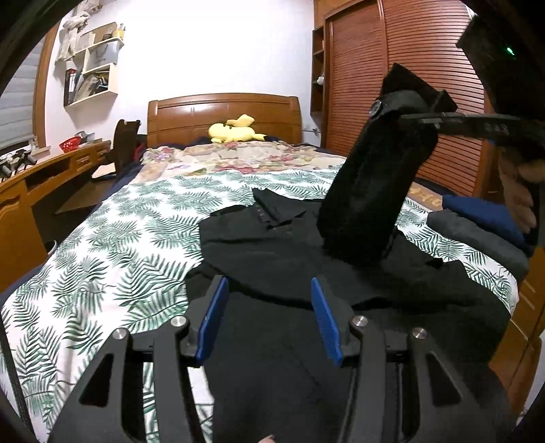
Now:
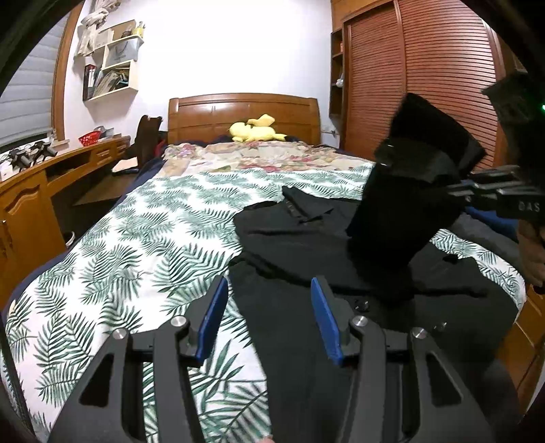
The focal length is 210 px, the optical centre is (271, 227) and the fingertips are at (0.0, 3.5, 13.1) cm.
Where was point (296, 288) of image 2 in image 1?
[258, 301]
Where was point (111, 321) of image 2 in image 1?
[75, 336]
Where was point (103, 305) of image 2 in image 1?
[68, 319]
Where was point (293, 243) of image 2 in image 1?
[258, 252]
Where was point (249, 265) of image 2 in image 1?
[205, 278]
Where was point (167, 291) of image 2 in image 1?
[127, 305]
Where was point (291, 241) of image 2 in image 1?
[256, 249]
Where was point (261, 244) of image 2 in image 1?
[220, 254]
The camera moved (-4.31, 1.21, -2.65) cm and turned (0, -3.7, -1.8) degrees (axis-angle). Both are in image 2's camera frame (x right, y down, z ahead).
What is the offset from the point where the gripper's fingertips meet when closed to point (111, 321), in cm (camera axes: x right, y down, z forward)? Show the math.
Match in image 1: (75, 336)
Lens distortion: too large to triangulate
Depth by eye ≈ 19.8 cm
Right of the camera ≈ -21.4 cm
Down from the camera ≈ 12.7 cm
Offset = (right, down, depth) - fingertips = (-21.4, 12.7, 19.8) - (0.0, 3.5, 13.1) = (-21.4, 9.2, 6.7) cm
Would the fingertips close on that exact spot? no
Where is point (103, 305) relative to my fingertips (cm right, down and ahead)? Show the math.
Match in image 1: (68, 319)
Lens distortion: too large to triangulate
Depth by eye ≈ 20.8 cm
Right of the camera ≈ -23.5 cm
Down from the camera ≈ 10.9 cm
Offset = (right, down, depth) - fingertips = (-23.5, 10.9, 20.8) - (0.0, 3.5, 13.1) = (-23.5, 7.4, 7.7) cm
Would the fingertips close on that exact spot? no
